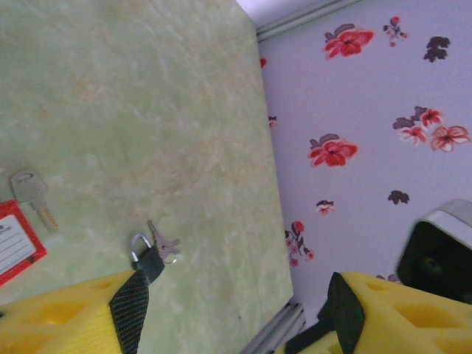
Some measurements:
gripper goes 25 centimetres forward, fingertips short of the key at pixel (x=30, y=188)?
No.
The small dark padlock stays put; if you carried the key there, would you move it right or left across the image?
Right.
